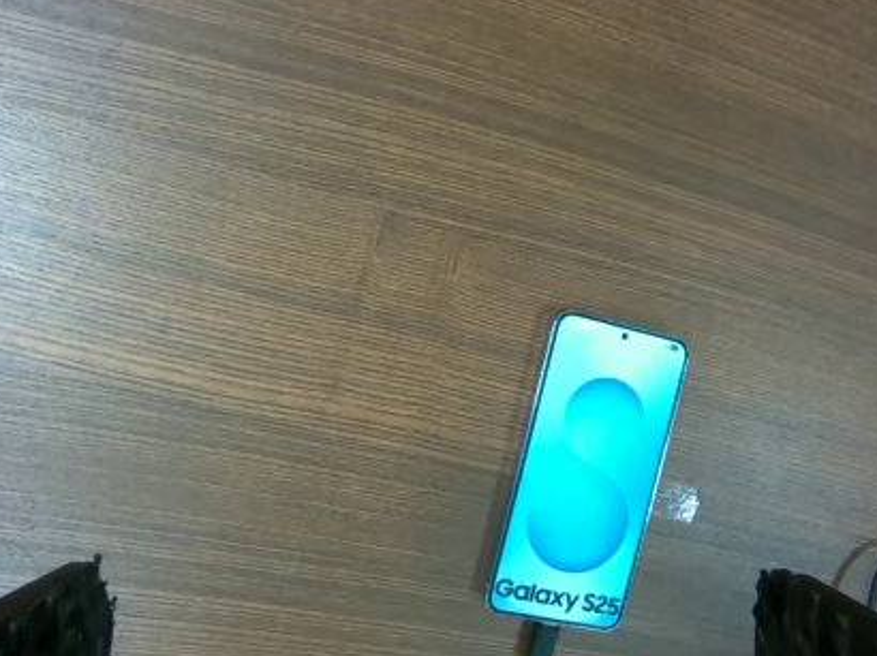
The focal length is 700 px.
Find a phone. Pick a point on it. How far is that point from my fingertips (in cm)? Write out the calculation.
Where the fingertips would meet: at (439, 606), depth ≈ 9.5 cm
Phone: at (612, 370), depth ≈ 32.8 cm
Ahead = object depth - fingertip depth = 32.8 - 9.5 = 23.3 cm
Right of the fingertips ≈ 7.9 cm
Down from the fingertips ≈ -2.9 cm
Total distance = √(ahead² + right² + down²) = √(23.3² + 7.9² + (-2.9)²) = 24.8 cm
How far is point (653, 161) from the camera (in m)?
0.33
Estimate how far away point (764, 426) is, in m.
0.36
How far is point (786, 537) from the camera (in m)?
0.36
